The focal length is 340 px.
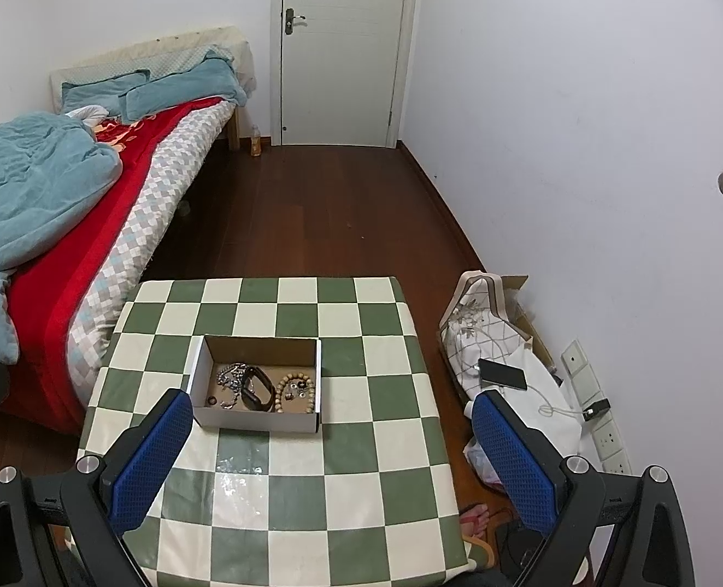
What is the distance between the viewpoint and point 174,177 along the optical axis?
0.928 metres

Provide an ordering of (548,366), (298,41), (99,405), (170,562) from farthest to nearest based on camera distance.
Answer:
(298,41) > (548,366) > (99,405) > (170,562)

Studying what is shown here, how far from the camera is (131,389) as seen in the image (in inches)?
16.94

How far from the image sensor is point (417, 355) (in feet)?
1.835

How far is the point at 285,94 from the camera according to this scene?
6.362ft

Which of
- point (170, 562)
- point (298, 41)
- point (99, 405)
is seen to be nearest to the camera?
point (170, 562)

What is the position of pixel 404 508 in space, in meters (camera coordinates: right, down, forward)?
(0.062, 0.282, 0.376)

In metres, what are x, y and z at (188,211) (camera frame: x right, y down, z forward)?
(-0.871, -0.423, 1.520)

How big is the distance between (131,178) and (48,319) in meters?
0.566

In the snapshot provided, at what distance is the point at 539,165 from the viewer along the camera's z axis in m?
0.913

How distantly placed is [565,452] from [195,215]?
1.744 m

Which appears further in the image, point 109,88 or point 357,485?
point 109,88

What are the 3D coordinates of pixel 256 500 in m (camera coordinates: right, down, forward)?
(-0.130, 0.267, 0.358)

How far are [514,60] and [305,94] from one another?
1.505 m

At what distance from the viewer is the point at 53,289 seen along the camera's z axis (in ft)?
1.549

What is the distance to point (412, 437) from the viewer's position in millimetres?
453

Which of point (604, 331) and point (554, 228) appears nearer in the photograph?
point (604, 331)

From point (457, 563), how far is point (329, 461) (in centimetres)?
23.2

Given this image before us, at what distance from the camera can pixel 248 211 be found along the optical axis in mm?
1565

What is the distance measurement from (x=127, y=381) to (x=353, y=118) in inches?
88.05

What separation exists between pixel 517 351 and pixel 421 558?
699 millimetres

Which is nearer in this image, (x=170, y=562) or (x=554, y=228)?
(x=170, y=562)

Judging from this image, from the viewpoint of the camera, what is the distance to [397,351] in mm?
560
